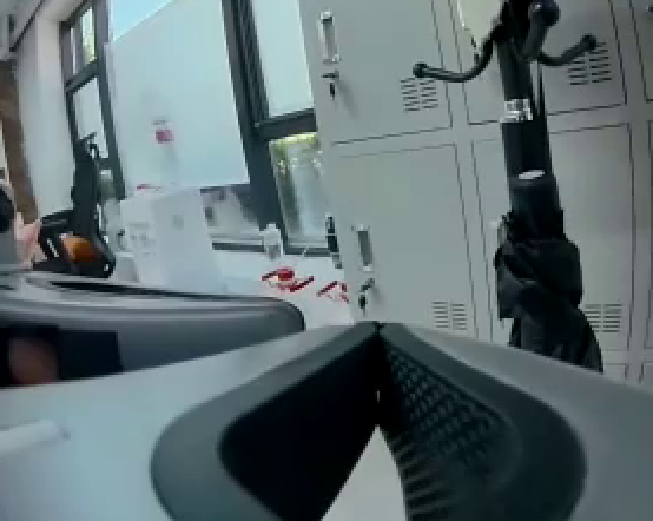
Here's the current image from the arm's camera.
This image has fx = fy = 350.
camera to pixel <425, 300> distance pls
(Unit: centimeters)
Approx. 72.0 centimeters.
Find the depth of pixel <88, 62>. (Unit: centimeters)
Approx. 269.0 centimeters.
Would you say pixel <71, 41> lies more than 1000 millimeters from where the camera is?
Yes.
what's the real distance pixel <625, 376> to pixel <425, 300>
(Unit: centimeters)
Approx. 41.6 centimeters.
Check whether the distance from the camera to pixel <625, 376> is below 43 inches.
Yes.
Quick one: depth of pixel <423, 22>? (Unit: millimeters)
Approx. 497 millimeters.
